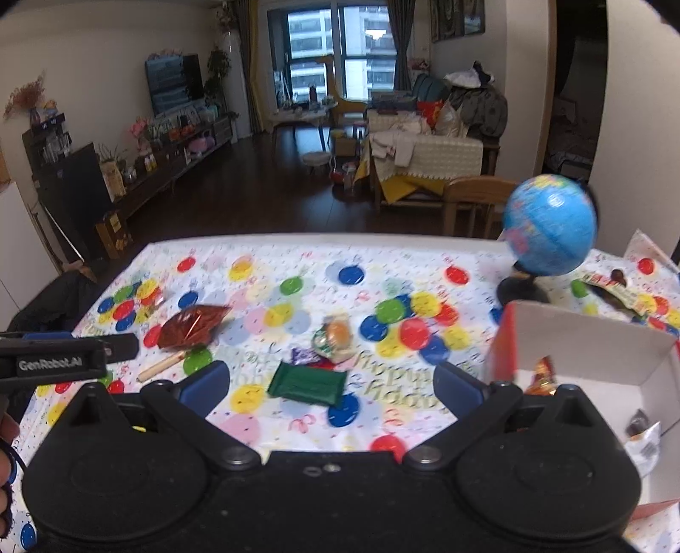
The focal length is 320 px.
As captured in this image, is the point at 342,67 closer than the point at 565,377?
No

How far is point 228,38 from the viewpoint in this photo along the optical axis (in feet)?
10.553

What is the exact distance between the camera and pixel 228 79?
3.590 meters

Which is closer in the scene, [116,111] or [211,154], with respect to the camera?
[116,111]

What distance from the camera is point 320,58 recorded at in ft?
12.079

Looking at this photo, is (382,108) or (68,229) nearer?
(68,229)

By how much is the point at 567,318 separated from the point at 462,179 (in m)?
0.594

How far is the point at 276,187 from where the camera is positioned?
2626 millimetres

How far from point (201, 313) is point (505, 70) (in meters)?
2.061

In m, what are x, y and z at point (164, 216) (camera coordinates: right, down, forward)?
(-1.463, -0.636, 2.410)

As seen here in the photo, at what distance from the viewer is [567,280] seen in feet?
1.465

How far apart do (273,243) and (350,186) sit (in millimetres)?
1870

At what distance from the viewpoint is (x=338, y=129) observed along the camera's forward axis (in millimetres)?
3644

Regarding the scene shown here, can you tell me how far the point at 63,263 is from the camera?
1.728 meters

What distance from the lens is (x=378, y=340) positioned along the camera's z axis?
411mm

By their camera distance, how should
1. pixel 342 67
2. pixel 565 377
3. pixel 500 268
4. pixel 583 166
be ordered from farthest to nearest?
1. pixel 342 67
2. pixel 583 166
3. pixel 500 268
4. pixel 565 377

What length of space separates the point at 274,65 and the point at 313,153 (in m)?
2.409

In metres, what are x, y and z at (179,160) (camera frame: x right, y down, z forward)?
(-1.613, -1.361, 2.849)

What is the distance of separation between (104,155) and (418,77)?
3.895m

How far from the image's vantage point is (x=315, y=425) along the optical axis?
327 mm

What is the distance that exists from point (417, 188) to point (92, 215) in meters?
2.337

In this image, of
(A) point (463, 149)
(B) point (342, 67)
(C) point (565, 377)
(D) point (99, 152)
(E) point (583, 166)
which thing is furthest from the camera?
(B) point (342, 67)

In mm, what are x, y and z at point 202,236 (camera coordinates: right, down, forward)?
(-934, -385, 2102)
